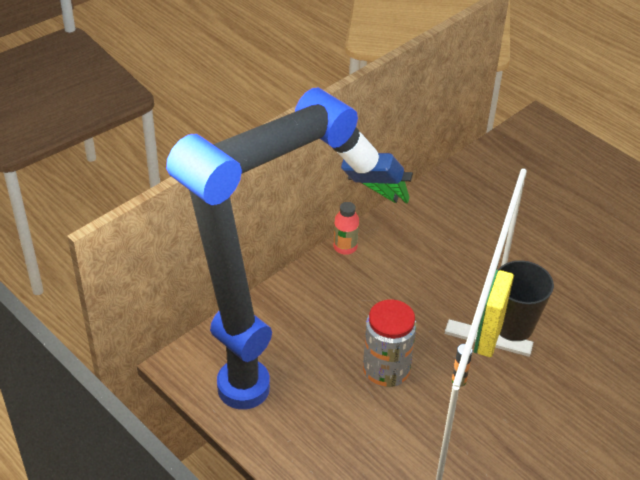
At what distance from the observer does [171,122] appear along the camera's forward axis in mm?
3399

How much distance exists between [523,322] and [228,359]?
0.50 meters

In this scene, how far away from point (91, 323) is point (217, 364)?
0.824 feet

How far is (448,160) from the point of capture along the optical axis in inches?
93.64

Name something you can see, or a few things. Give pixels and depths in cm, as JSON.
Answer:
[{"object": "bottle", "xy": [346, 229], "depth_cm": 212.3}, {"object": "sponge", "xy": [493, 314], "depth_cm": 157.3}]

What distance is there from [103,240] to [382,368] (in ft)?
1.76

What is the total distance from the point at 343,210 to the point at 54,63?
1.11 metres

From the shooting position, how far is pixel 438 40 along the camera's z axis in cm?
234.0

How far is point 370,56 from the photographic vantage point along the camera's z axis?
114.49 inches

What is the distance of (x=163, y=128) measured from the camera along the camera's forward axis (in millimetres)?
3378

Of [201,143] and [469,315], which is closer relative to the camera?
[201,143]

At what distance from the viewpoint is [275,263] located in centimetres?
236.1

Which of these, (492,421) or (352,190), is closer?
(492,421)

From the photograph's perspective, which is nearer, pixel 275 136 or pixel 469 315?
pixel 275 136

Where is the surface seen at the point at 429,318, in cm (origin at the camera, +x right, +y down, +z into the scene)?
(20.6, 14.8, 206.1)

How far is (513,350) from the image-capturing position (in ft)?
6.57

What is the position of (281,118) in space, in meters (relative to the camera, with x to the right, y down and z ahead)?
(-0.058, -0.184, 1.663)

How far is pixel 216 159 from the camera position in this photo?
1.48m
